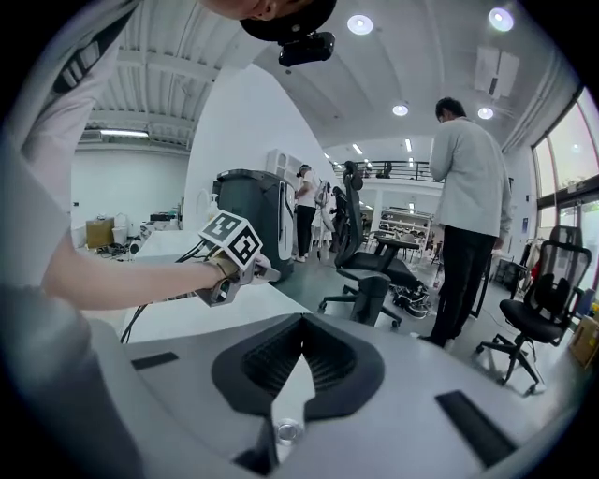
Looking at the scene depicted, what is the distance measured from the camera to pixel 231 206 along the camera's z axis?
1.071 m

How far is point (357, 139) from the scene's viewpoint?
5277 mm

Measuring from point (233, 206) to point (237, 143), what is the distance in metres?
1.461

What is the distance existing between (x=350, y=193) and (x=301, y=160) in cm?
253.9

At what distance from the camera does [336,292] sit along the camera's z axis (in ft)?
4.771

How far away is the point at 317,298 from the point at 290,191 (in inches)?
42.16

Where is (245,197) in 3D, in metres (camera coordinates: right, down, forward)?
(-0.437, -0.356, 1.028)

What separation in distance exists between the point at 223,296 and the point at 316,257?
2.516 meters

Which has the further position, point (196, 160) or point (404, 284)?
point (196, 160)

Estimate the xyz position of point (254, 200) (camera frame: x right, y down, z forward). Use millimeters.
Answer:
(-373, -336, 1046)

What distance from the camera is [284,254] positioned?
4.702 ft

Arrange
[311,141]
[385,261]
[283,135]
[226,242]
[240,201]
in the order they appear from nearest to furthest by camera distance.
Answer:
[226,242]
[385,261]
[240,201]
[283,135]
[311,141]

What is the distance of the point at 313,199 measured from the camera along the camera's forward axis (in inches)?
84.42

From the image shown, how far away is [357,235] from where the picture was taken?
0.884 m

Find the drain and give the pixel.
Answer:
(278, 431)

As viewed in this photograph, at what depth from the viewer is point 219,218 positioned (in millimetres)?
229

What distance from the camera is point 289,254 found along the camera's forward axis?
60.56 inches

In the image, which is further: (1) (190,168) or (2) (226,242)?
(1) (190,168)
